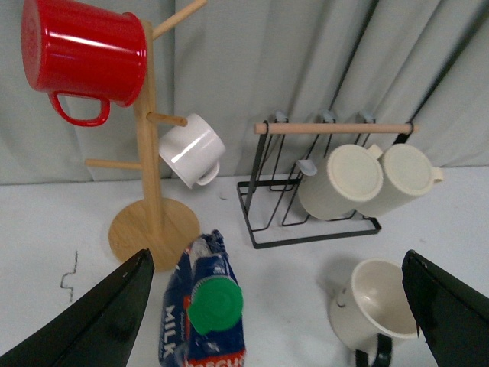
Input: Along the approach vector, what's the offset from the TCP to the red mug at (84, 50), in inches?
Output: Roughly 6.0 in
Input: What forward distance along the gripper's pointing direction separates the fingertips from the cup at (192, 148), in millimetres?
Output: Roughly 250 mm
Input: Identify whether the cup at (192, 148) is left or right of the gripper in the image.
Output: Left
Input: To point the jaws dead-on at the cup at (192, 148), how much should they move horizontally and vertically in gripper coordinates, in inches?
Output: Left 2.7 in, then down 2.6 in
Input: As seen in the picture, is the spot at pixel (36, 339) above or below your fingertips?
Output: Below
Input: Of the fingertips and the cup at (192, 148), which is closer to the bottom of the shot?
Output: The fingertips
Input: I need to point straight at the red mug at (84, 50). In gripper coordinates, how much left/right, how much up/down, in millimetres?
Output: Left 119 mm, then up 48 mm
